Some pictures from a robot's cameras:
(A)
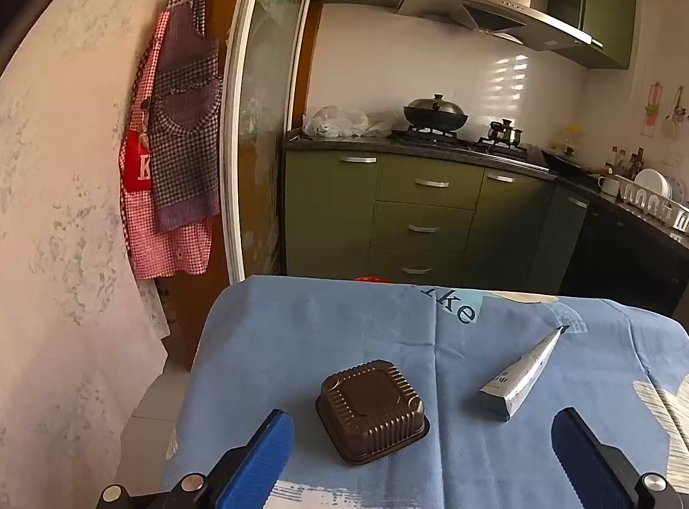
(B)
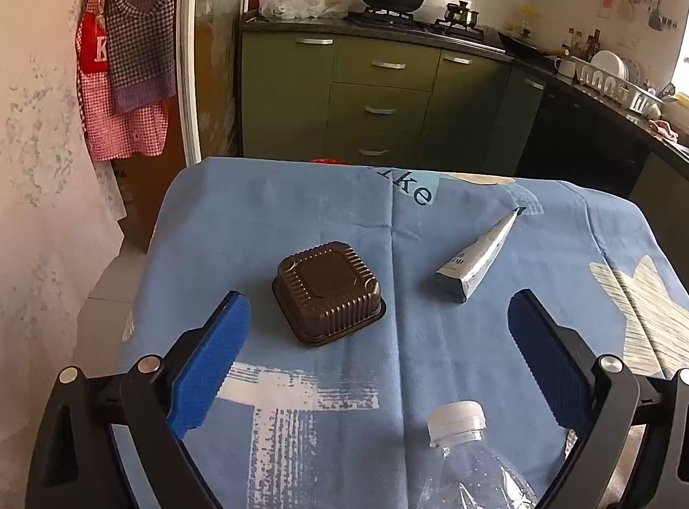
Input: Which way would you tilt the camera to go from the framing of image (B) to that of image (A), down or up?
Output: Up
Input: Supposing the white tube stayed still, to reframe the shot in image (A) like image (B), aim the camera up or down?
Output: Down
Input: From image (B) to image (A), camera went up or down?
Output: Up
